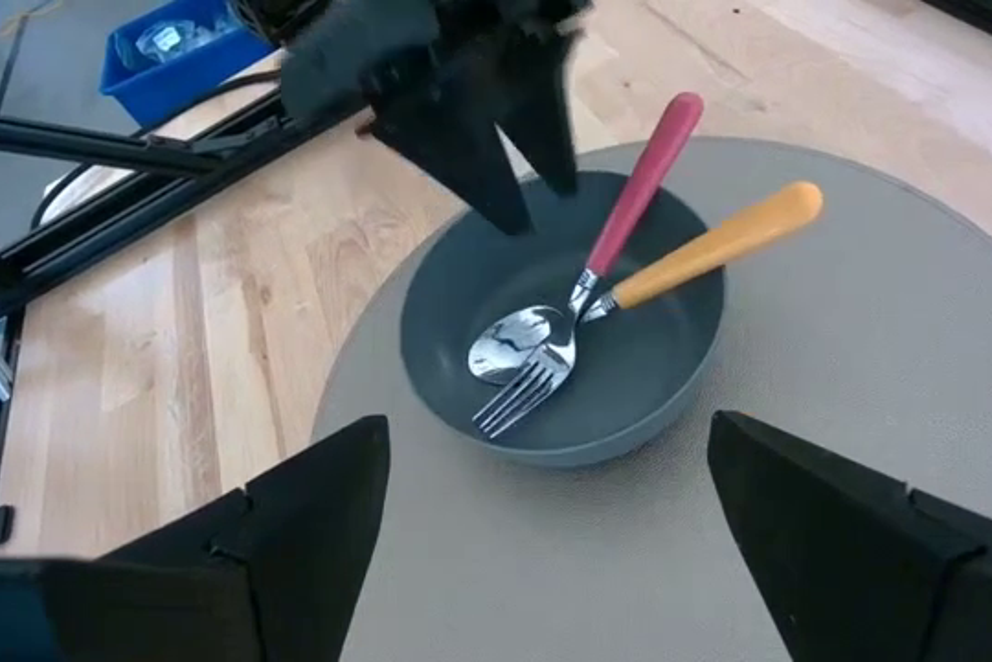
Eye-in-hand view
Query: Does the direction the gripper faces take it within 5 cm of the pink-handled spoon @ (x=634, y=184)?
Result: No.
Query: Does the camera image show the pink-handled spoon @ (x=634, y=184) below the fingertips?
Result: No.
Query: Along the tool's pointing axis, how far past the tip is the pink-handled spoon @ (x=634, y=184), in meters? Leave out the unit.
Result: 0.203
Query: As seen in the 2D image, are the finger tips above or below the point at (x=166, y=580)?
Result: Above.
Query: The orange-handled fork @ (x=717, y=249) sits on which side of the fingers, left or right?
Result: right
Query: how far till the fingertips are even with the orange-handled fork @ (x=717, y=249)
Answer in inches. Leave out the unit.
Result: 6.3
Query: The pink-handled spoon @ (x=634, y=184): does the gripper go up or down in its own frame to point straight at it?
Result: up
